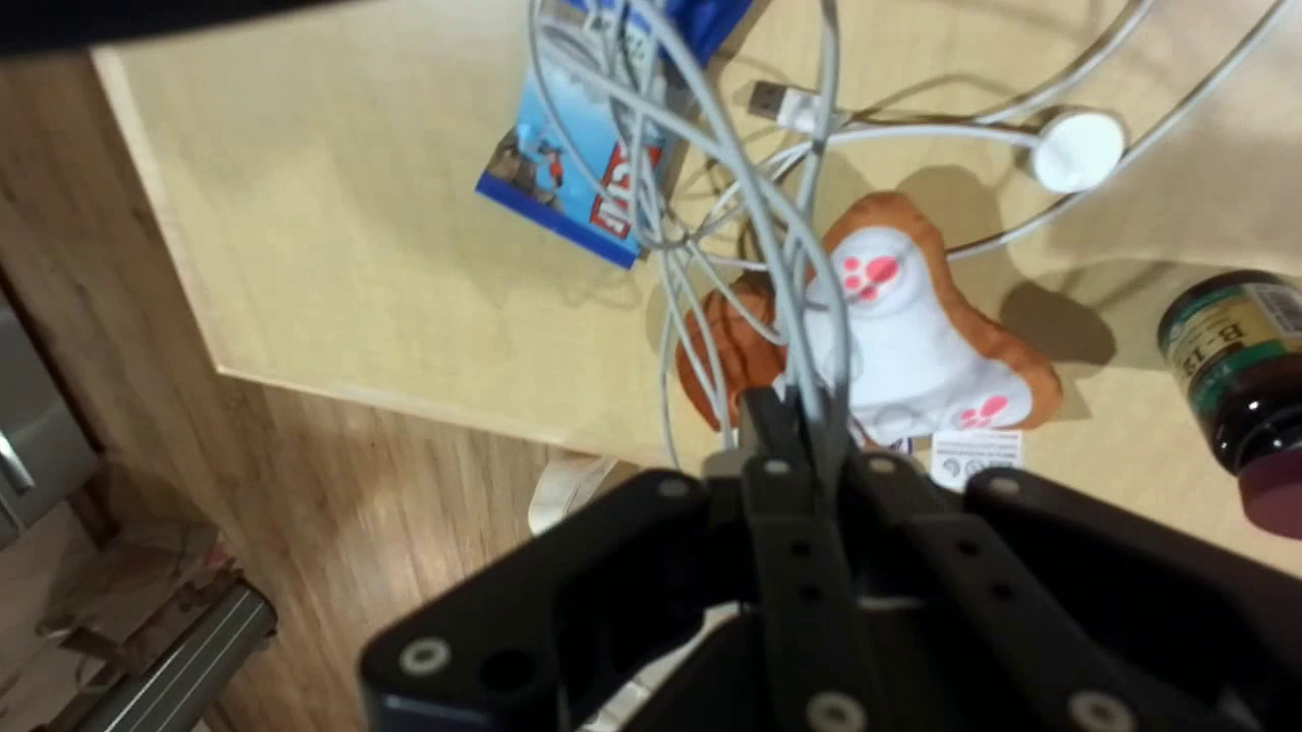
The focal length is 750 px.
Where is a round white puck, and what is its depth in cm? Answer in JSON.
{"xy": [1077, 150], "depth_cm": 25.7}
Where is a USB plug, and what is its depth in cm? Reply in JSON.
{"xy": [800, 109], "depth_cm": 27.5}
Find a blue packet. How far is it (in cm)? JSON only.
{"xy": [588, 149], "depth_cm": 28.7}
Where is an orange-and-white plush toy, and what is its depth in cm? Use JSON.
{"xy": [905, 325], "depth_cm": 25.3}
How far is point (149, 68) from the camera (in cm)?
34.6
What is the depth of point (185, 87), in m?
0.346
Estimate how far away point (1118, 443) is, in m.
0.326
